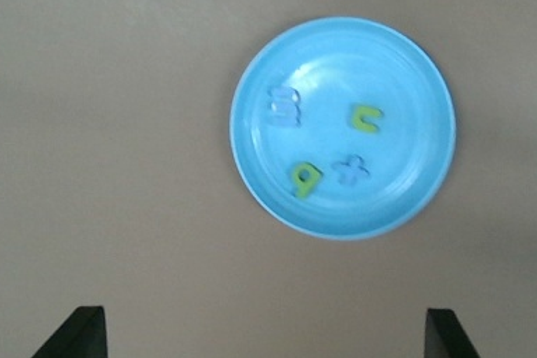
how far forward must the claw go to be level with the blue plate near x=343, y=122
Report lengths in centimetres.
About 34.6 centimetres

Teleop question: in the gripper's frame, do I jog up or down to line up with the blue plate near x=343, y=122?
Up

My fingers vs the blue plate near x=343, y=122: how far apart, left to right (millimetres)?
50 millimetres right

